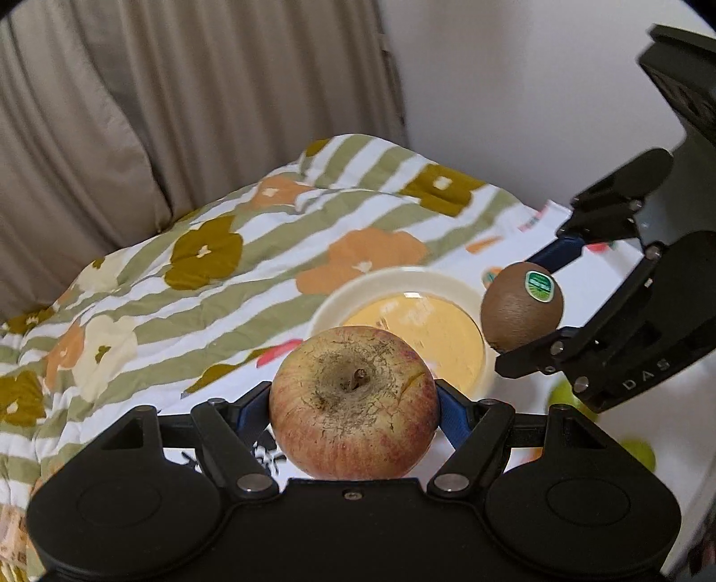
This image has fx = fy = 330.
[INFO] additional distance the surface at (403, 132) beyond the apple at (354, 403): 47.6 inches
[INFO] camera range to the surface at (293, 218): 32.6 inches
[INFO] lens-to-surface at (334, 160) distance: 40.3 inches
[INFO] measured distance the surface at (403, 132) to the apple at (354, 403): 58.3 inches
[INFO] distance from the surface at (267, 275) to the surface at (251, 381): 17.5 inches
